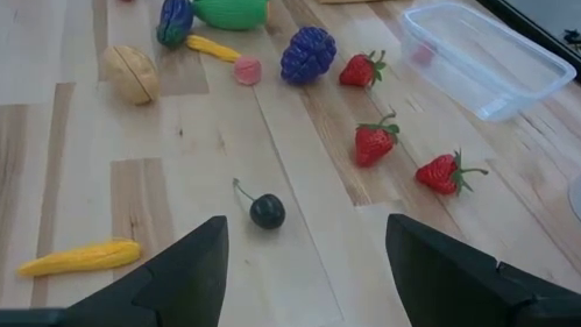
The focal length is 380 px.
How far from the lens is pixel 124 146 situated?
29.5 centimetres

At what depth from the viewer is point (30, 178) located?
0.850ft

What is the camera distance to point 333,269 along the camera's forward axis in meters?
0.262

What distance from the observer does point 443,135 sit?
387mm

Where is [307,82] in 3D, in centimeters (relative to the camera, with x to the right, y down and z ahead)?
(1.8, -8.4, 39.3)

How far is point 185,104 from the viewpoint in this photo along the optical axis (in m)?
0.342

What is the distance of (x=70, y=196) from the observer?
0.842ft

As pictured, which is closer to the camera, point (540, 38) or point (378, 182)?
point (378, 182)

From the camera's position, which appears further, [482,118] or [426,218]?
[482,118]

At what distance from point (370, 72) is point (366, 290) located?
233 millimetres

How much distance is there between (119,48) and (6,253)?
0.595ft

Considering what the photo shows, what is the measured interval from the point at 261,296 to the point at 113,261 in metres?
0.094

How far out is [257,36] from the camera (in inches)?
17.45

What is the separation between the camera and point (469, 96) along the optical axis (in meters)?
0.416

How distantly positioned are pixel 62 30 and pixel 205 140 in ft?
0.695

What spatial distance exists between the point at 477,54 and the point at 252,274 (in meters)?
0.446

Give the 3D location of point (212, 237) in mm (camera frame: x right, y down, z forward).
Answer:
(-18, 17, 88)

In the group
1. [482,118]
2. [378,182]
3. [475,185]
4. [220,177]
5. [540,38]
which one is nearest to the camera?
[220,177]

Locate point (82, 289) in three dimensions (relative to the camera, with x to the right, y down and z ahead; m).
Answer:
(-0.124, 0.075, 0.217)

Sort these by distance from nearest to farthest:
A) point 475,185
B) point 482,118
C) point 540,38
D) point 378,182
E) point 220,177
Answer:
point 220,177 → point 378,182 → point 475,185 → point 482,118 → point 540,38

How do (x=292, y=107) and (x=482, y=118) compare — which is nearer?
(x=292, y=107)

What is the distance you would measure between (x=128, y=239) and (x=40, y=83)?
0.605ft

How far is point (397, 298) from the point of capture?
257mm
